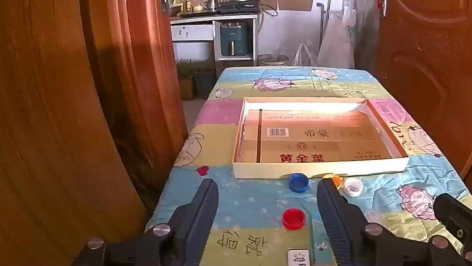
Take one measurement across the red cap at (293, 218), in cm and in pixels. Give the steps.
Real size ≈ 3.1 cm
Edge pixels: (281, 218), (305, 218)
Apparent size = 305 - 281 = 24 px
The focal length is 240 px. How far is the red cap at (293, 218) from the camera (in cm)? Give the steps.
Depth = focal length × real size / apparent size = 240 × 3.1 / 24 = 31.0 cm
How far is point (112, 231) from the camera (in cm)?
22.0
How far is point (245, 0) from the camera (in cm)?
164.4
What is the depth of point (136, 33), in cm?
27.2
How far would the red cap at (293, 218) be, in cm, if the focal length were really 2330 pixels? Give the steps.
Depth = focal length × real size / apparent size = 2330 × 3.1 / 24 = 301.0 cm
